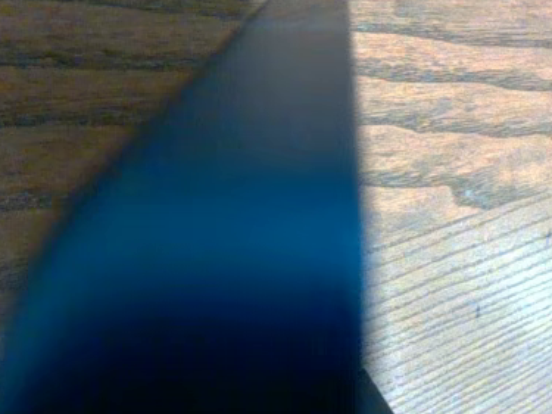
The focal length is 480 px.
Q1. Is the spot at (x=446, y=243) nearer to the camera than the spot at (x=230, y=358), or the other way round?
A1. the spot at (x=230, y=358)

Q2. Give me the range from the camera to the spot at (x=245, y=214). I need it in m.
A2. ~0.104 m

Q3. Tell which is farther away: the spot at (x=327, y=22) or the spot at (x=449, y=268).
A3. the spot at (x=449, y=268)

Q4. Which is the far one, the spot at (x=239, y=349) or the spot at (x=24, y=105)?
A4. the spot at (x=239, y=349)

